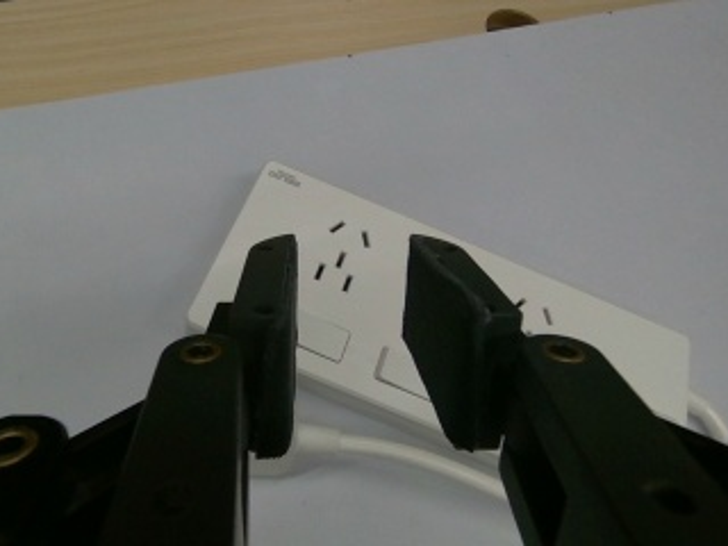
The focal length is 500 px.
Q1. Is the spot at (710, 387) nearer the camera than the white plastic power strip @ (356, 310), or is it the reverse?
A1. I'd say the white plastic power strip @ (356, 310).

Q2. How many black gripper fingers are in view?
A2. Two

Q3. Need to know how much deeper the spot at (503, 103) is than the spot at (385, 465).
A3. Around 0.101 m, I think.

Q4. Give me the difference in range between the spot at (331, 503) and the spot at (490, 317), the first being farther.
A4. I'd say 0.117 m.

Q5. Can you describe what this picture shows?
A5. A black two-fingered gripper is held open over a white power strip with a white cable lying beside it.

Q6. Between the spot at (385, 465) and the white plastic power strip @ (356, 310), what's the distance?
A6. Around 0.066 m, point to point.

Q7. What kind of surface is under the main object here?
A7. It is resting on a smooth, plain pale grey-blue surface, with a strip of light wood beyond it.

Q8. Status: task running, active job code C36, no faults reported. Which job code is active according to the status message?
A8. The active job code is C36.

